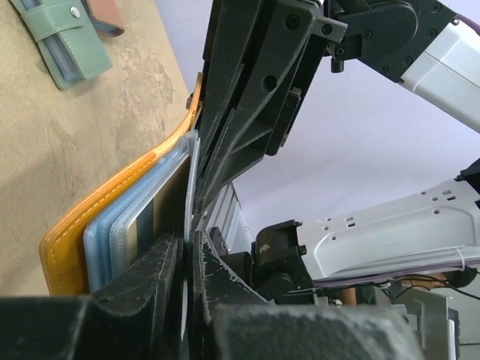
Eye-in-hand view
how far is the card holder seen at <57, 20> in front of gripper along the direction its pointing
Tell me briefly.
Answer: The card holder seen at <57, 20>: 19.0 centimetres.
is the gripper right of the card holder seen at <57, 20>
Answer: yes
